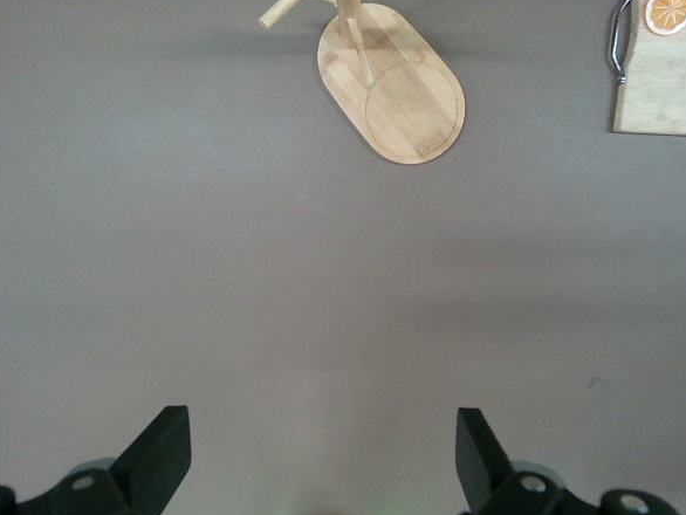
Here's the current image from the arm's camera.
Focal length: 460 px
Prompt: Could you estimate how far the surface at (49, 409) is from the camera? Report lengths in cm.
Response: 68.9 cm.

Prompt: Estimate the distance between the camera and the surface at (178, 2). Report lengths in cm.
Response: 58.7 cm.

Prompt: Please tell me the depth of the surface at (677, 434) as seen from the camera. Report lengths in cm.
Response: 65.2 cm.

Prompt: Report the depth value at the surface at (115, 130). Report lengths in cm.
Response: 61.7 cm.

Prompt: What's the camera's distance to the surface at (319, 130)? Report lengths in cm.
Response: 60.5 cm.

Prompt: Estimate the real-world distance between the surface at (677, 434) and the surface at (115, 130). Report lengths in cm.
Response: 91.2 cm.

